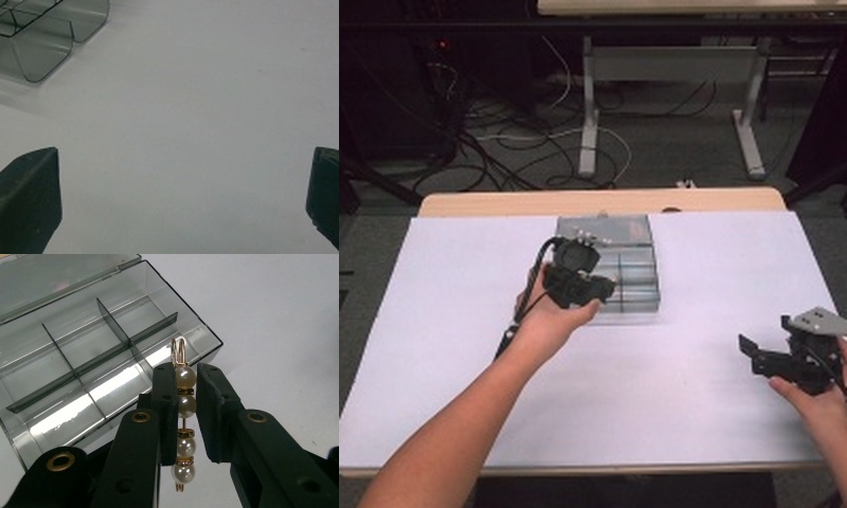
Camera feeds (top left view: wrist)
closer: the spot at (244, 223) or the spot at (12, 57):
The spot at (244, 223)
closer: the spot at (68, 156) or the spot at (229, 220):
The spot at (229, 220)
closer: the spot at (240, 241) or the spot at (94, 176):
The spot at (240, 241)
camera range to the spot at (97, 183):
18cm
3D distance between the spot at (229, 220) and the spot at (97, 183):
7cm
